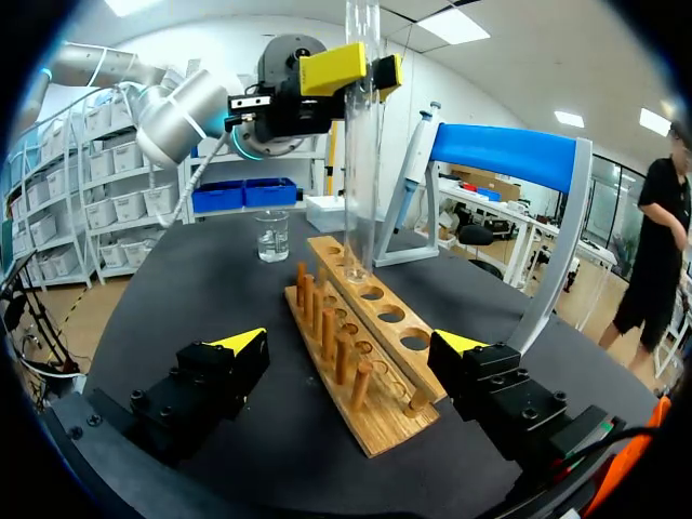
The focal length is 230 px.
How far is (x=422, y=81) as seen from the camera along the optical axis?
2.35 meters

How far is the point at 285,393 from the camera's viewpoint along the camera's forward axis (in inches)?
6.92

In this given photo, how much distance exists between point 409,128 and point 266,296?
294.9 cm

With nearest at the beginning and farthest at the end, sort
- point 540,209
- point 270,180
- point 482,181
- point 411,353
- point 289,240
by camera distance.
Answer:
point 411,353, point 289,240, point 270,180, point 482,181, point 540,209

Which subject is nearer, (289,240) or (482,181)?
(289,240)

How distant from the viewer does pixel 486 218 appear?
2766 mm

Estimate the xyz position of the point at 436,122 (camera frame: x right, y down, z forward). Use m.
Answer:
(0.135, -0.204, 0.299)

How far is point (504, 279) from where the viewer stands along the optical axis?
153.2 cm

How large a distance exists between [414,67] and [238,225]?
3.13m

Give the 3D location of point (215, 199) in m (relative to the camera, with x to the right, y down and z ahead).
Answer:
(-1.010, -0.396, 1.462)

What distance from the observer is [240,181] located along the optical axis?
1.95 meters

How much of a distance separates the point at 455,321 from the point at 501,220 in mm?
3498

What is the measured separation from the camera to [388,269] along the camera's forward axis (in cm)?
41.3

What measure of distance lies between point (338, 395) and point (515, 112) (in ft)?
18.73

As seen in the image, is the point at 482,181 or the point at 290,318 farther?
the point at 482,181

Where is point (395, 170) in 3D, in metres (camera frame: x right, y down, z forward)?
(0.565, -1.044, 2.735)

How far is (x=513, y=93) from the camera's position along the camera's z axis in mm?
2440

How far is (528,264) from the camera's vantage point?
2375 mm

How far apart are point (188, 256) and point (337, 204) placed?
0.38 metres

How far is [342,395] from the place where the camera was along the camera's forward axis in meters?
0.17

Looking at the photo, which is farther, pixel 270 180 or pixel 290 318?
pixel 270 180

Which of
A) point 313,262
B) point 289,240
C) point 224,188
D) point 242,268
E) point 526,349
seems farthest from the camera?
point 224,188

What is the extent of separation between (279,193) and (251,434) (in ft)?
5.64
